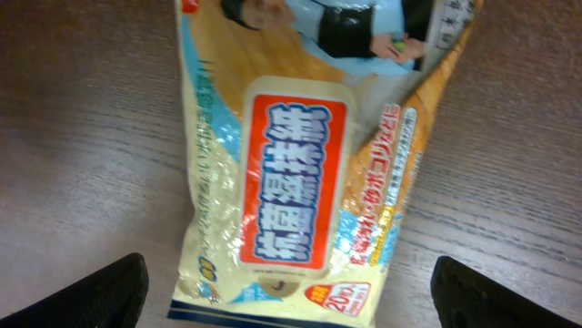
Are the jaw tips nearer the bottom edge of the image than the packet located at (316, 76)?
yes
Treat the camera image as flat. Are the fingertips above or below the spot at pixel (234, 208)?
below
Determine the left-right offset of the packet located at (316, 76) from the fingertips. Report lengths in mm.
right 11
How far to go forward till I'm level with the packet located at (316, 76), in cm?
4.9
